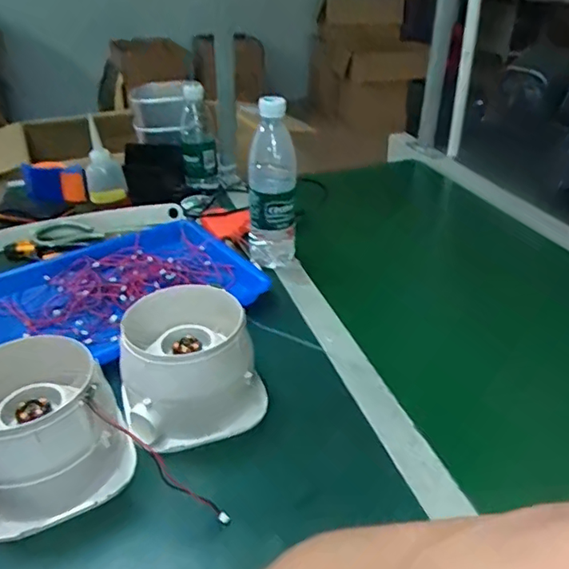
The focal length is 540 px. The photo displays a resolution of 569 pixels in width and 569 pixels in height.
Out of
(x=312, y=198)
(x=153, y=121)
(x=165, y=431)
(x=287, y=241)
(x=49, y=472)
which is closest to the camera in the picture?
(x=49, y=472)

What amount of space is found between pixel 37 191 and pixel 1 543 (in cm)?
63.3

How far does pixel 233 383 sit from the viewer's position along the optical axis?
497 millimetres

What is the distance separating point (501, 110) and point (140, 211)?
2.667 feet

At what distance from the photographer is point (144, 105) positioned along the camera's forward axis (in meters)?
0.917

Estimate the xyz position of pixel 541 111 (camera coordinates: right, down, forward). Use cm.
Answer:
(53.1, -35.8, 110.8)

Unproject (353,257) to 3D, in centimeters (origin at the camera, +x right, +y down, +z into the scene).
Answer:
(12.4, -4.8, 96.4)

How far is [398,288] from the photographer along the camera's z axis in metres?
1.066

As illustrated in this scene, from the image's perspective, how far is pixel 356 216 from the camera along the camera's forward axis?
0.923 m

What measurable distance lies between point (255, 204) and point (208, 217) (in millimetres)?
155

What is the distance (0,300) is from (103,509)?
38.8 cm

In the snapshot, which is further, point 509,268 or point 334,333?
point 509,268

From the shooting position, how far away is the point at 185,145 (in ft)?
3.026

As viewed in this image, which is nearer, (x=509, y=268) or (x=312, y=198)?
(x=312, y=198)

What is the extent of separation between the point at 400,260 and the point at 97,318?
596mm

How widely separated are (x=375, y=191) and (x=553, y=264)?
0.433m

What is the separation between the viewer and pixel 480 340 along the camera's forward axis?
114.6cm

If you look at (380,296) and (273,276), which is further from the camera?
(380,296)

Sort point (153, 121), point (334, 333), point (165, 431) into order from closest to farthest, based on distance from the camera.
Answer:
point (165, 431) → point (334, 333) → point (153, 121)

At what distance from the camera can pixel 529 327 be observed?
1119 mm

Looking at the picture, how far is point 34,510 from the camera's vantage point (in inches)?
17.92

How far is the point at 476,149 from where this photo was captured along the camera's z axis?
121.0 cm

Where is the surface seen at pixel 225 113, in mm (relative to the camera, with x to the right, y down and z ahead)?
(-107, -311, 977)
